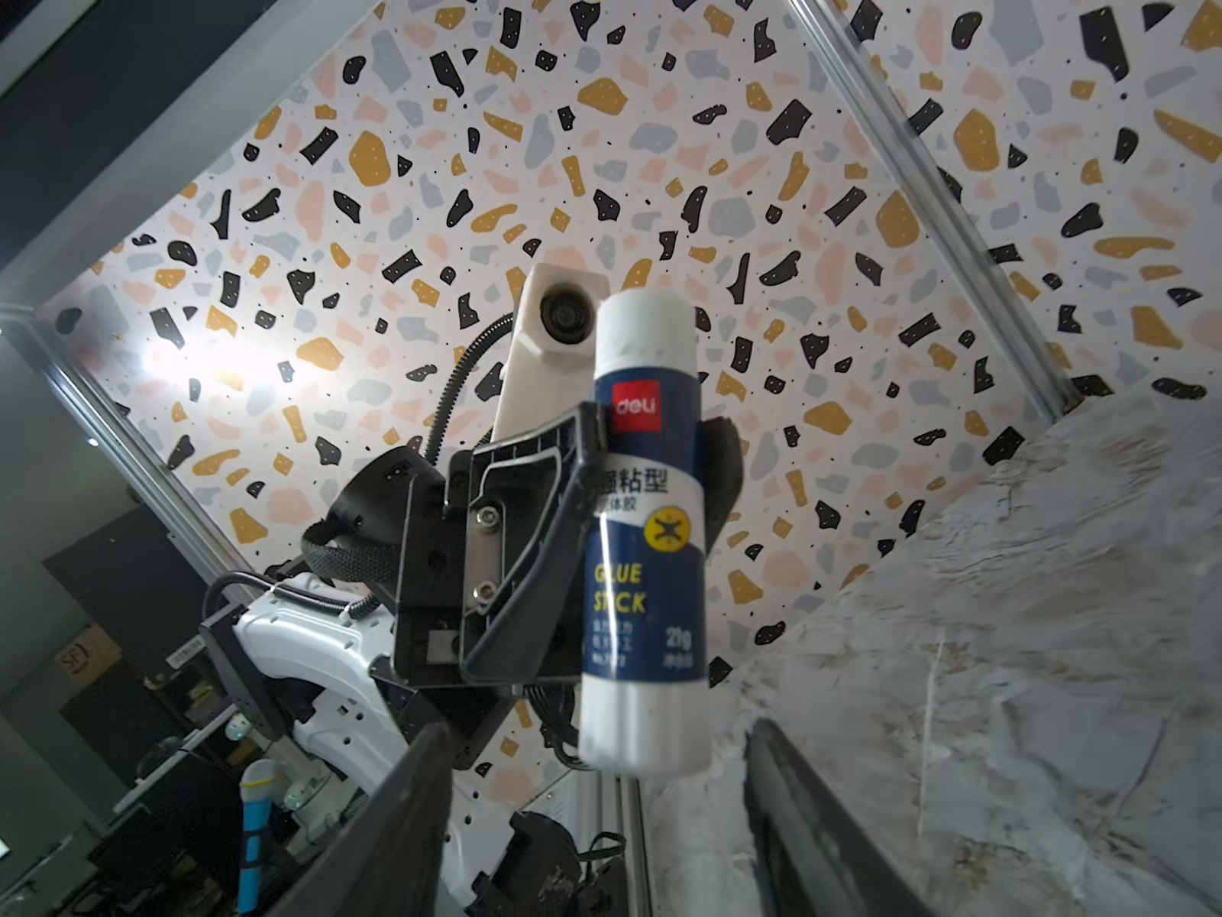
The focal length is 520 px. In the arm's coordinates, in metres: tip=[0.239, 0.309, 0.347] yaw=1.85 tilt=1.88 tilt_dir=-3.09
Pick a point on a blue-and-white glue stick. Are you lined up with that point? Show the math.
Blue-and-white glue stick: at (646, 571)
Spot straight below the gripper: (594, 748)
Offset right in the picture ≈ 0.025 m
Offset up in the picture ≈ 0.004 m
Picture right, in the arm's axes = (cos(yaw), sin(yaw)) = (cos(1.85), sin(1.85)) = (-0.276, 0.961)
Picture up, in the arm's axes = (-sin(yaw), cos(yaw)) = (-0.961, -0.276)
Move = offset right * picture right + offset up * picture up = 0.025 * (-0.276, 0.961) + 0.004 * (-0.961, -0.276) = (-0.011, 0.023) m
New position = tip + move = (0.239, 0.309) + (-0.011, 0.023) = (0.228, 0.332) m
Length of the move = sqrt((-0.011)^2 + 0.023^2) = 0.025 m
Lined up (within 0.02 m)? 0.025 >= 0.02, so no
